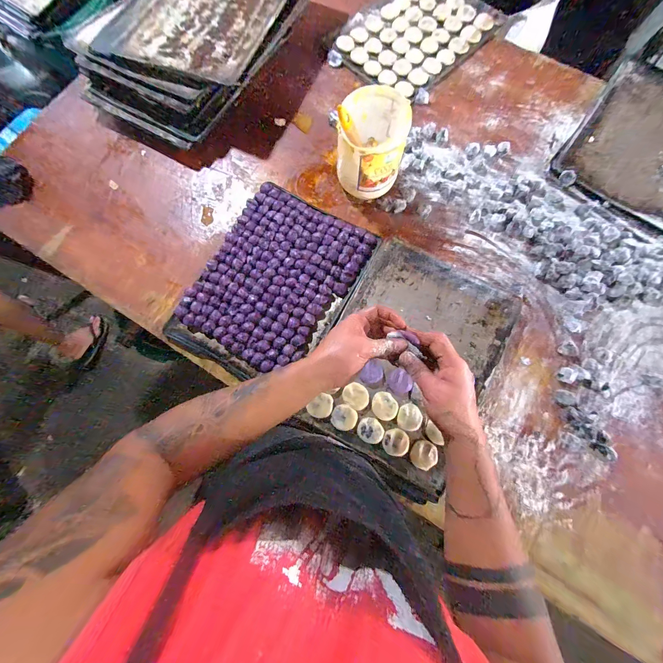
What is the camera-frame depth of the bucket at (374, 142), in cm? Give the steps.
Edges: (375, 85), (373, 200)
Real size parallel to the image plane: about 25.9 cm
Size in the image = sqrt((375 - 373)^2 + (200 - 85)^2) = 115 px
Focal length: about 290 px
Distance = focal length * real size / size in the image = 290 * 25.9 / 115 = 65.3 cm
